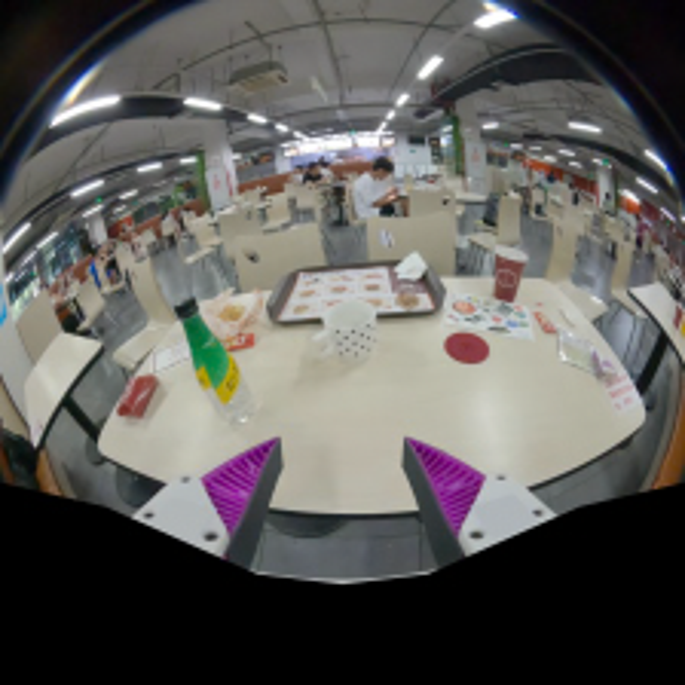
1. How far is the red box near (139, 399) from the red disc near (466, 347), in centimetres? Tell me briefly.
Around 65.8 centimeters.
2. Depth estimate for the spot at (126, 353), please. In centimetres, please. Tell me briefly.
Depth: 115.1 centimeters.
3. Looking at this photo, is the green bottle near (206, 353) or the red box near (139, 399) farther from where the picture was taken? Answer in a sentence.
I think the red box.
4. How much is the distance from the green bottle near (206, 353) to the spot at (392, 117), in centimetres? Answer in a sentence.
It's about 823.2 centimeters.
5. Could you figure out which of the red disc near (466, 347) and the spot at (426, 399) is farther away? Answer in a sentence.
It's the red disc near (466, 347).
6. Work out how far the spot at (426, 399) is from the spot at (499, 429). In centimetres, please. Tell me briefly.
Best guess: 12.5 centimeters.
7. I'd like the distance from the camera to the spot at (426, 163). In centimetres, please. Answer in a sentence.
It's roughly 605.9 centimeters from the lens.
